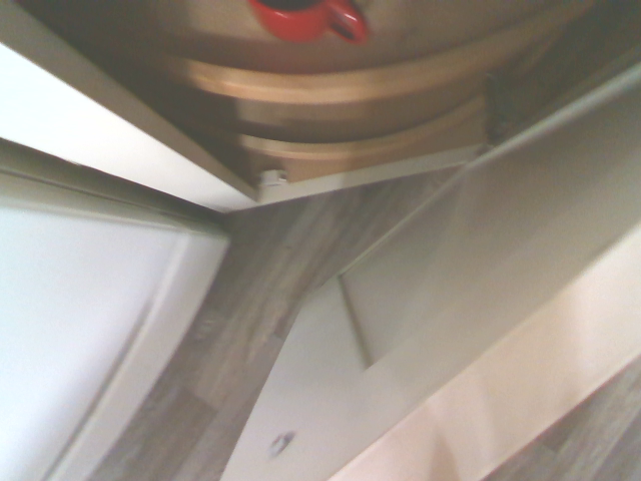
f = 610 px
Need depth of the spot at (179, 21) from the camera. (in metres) 0.479 metres
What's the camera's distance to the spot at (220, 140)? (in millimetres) 750 millimetres
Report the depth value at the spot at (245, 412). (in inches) 36.2 inches
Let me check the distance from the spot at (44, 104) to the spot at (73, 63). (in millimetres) 20 millimetres
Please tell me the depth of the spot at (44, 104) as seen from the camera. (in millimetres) 246 millimetres
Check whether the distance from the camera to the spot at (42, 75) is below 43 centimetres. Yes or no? yes
